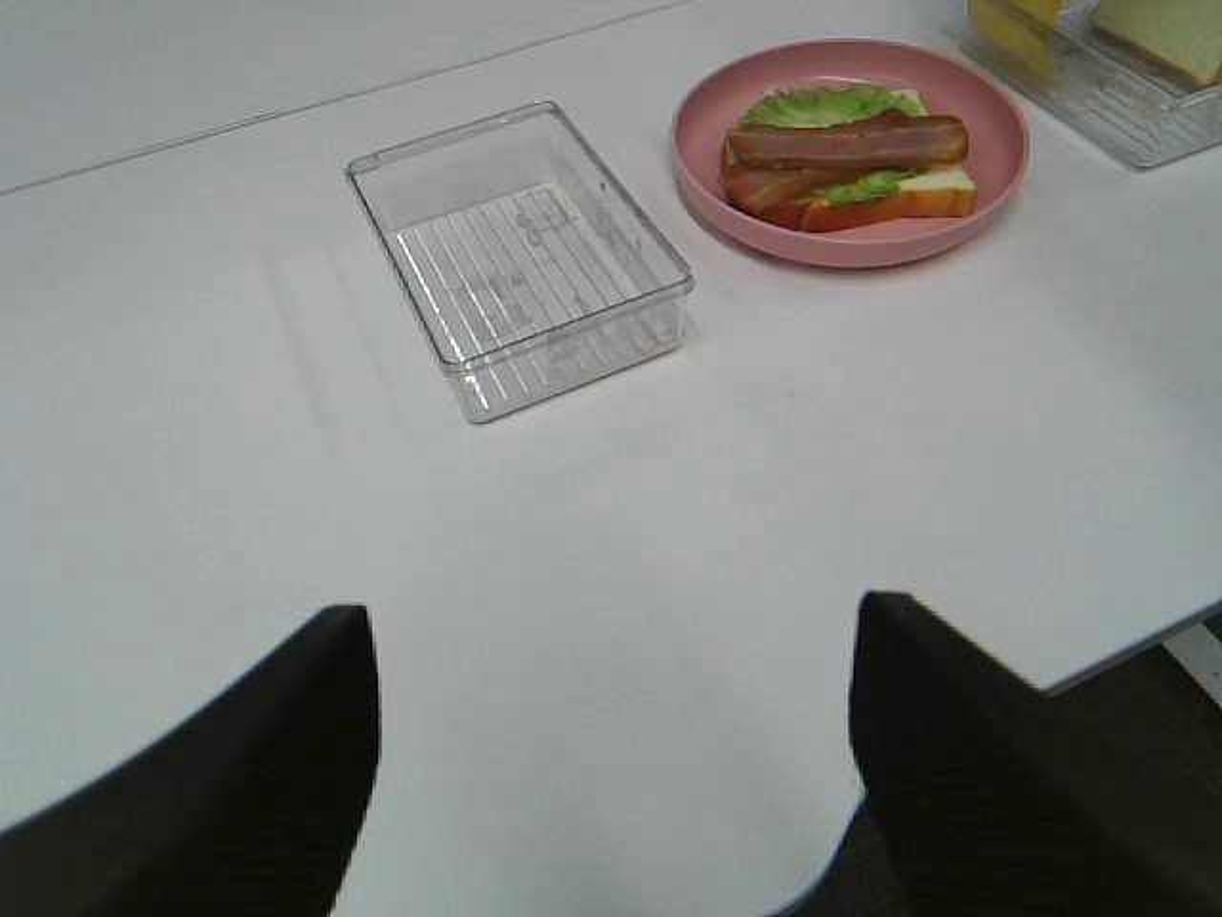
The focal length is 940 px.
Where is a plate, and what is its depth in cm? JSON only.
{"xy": [951, 86], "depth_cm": 60.3}
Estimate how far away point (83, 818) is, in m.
0.073
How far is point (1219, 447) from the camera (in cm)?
43.8
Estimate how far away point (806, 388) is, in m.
0.478
